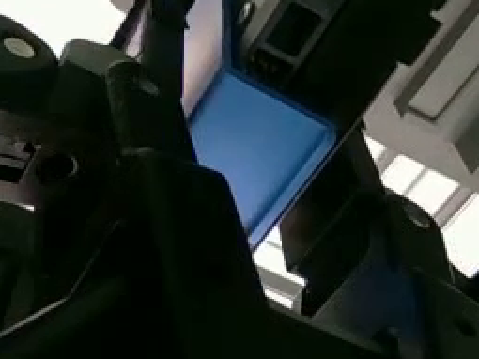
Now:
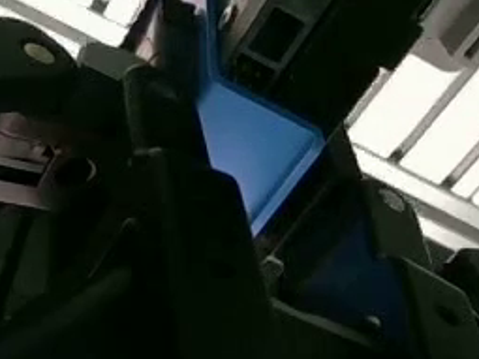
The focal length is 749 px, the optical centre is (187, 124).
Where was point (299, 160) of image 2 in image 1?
moved
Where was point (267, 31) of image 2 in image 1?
moved
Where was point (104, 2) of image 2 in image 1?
hidden
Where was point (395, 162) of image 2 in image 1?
hidden
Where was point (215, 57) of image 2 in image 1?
moved
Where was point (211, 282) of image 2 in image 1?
on the gripper
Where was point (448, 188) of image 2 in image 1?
out of view
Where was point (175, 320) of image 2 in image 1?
on the gripper
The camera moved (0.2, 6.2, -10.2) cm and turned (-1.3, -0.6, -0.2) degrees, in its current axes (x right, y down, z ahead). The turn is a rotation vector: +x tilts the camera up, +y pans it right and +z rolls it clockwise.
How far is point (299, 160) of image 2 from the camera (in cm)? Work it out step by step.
In image 1: it moved, so can't triangulate
Depth ≈ 12.0 cm
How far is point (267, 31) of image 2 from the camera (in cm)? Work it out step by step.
In image 1: it moved, so can't triangulate
Depth ≈ 11.3 cm
